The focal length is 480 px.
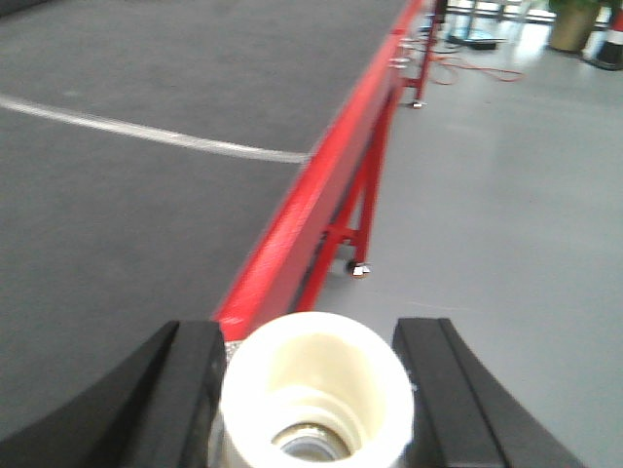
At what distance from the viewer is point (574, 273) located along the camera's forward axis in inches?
85.56

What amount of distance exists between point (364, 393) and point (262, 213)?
483 mm

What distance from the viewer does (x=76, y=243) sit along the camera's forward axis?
534 mm

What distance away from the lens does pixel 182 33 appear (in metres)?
1.063

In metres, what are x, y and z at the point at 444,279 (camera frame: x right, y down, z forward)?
(0.638, 0.294, 2.114)

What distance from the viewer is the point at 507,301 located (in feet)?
6.620

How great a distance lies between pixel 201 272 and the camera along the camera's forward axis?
1.623 feet

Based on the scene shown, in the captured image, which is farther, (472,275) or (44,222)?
(472,275)

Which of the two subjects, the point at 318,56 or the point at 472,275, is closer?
the point at 318,56

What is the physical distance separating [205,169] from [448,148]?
9.143 feet

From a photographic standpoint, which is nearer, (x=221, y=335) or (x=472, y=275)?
(x=221, y=335)

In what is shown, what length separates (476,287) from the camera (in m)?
2.084

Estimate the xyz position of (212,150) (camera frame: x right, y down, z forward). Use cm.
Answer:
(-12.9, -9.2, 70.8)

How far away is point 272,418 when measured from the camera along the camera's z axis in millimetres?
103

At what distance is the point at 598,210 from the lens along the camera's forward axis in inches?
103.43

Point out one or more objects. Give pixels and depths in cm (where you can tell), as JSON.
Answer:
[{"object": "cream-white plastic valve", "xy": [316, 374], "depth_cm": 11.1}, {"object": "orange cable", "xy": [477, 67]}]

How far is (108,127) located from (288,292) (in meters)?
0.401

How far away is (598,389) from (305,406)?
1959 millimetres
